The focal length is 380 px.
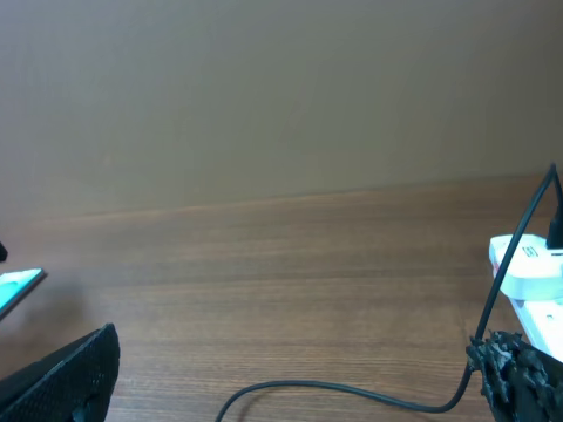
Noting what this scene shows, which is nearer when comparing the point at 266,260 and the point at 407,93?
the point at 266,260

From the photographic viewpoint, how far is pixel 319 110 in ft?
1.88

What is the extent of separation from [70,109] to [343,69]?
1.478 feet

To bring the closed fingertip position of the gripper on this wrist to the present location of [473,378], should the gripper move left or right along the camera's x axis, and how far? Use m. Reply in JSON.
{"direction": "right", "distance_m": 0.141}

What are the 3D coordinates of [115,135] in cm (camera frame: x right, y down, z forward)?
(-27.8, -12.7, 65.3)

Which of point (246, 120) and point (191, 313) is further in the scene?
point (246, 120)

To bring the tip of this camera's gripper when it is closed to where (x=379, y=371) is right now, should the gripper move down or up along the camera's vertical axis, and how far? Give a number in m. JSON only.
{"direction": "down", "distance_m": 0.095}

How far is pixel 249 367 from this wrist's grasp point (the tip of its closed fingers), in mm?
260

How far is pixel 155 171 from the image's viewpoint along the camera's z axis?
67.2cm

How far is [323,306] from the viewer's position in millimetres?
384

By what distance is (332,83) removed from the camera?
0.55 m

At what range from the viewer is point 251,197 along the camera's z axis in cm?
66.1

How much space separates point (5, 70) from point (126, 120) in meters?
0.21

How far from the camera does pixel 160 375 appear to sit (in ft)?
1.13

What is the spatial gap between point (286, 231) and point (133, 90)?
13.14 inches

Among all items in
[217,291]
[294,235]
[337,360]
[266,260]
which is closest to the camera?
[337,360]

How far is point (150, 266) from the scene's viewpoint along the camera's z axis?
1.707 feet

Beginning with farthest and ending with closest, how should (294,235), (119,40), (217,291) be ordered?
(119,40) → (294,235) → (217,291)

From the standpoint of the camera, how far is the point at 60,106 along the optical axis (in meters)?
0.65

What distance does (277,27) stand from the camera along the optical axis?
53.0 centimetres

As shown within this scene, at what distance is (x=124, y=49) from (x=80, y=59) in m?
0.08

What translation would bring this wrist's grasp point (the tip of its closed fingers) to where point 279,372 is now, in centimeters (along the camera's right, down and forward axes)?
(-0.6, 10.1, 22.6)

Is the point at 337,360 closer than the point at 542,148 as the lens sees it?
Yes

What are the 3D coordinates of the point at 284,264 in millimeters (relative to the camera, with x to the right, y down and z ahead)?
(5, 65, 466)

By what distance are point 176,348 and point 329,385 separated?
155 mm

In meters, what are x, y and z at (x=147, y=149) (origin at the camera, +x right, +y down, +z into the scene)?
(-0.226, -0.104, 0.656)

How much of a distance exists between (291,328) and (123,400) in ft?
0.51
